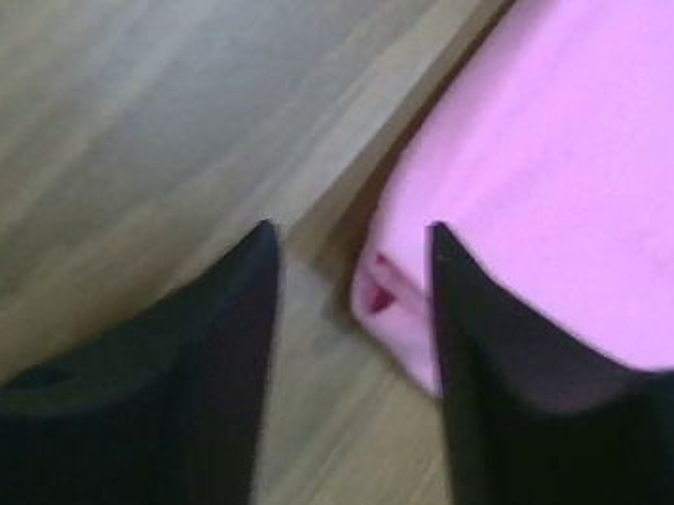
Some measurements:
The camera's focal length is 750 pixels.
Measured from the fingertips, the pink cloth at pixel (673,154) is 14 cm away.
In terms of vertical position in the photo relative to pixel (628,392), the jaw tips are further up.
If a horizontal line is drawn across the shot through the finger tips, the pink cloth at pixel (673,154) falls above it.
